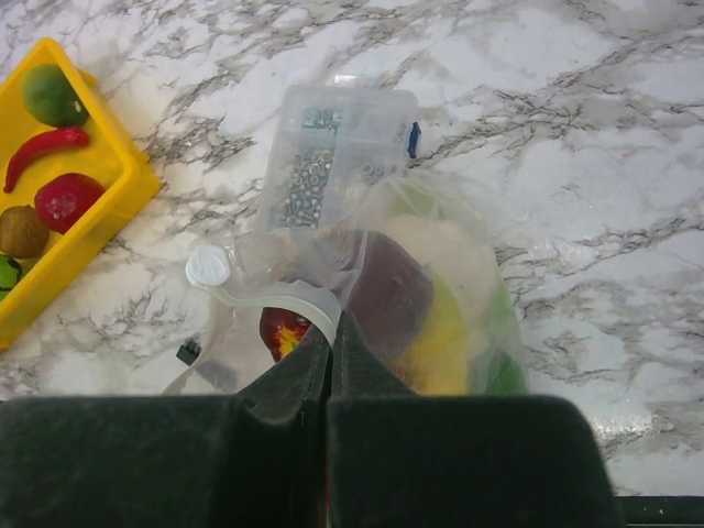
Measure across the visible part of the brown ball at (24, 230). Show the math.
True span ≈ 6.4 cm
Endpoints: (24, 206), (24, 257)
Span in the image = 257 − 206 = 51 px
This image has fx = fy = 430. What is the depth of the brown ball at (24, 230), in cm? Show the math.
Distance = focal length × true span / span in the image = 430 × 6.4 / 51 = 54.0 cm
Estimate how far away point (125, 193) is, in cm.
47.9
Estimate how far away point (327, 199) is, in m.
0.44
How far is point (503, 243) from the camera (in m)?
0.39
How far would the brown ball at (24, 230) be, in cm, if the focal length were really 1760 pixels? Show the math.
Distance = focal length × true span / span in the image = 1760 × 6.4 / 51 = 220.9 cm
